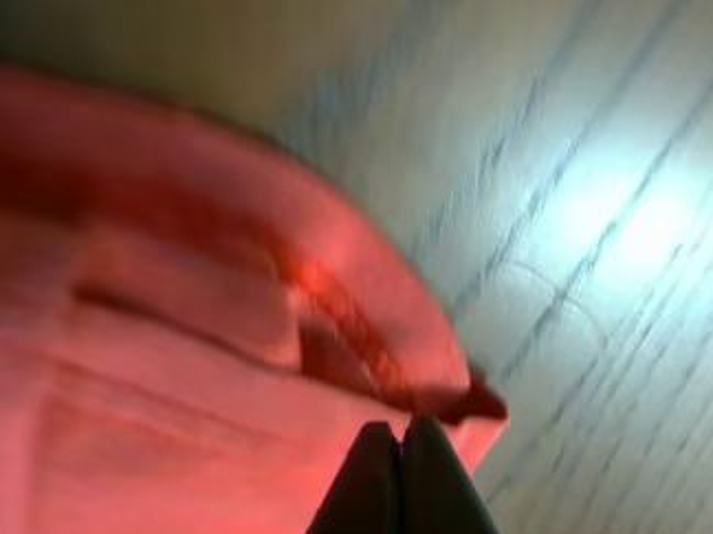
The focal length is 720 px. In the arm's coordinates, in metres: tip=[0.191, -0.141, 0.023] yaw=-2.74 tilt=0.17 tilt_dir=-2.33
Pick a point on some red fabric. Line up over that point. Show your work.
Red fabric: pixel (69, 328)
Going straight down, the gripper lands at: (367, 335)
Error right in the picture ≈ -0.050 m
Error up in the picture ≈ 0.007 m
Picture right, in the arm's axes = (cos(yaw), sin(yaw)) = (cos(-2.74), sin(-2.74)) = (-0.920, -0.391)
Picture up, in the arm's axes = (-sin(yaw), cos(yaw)) = (0.391, -0.920)
Move = error right · picture right + error up · picture up = -0.050 · (-0.920, -0.391) + 0.007 · (0.391, -0.920) = (0.049, 0.013) m
Goal = tip + move = (0.191, -0.141) + (0.049, 0.013) = (0.240, -0.128) m
Distance to move = √(0.049² + 0.013²) = 0.051 m
Lined up before moving (within 0.02 m)? 0.051 ≥ 0.02, so no
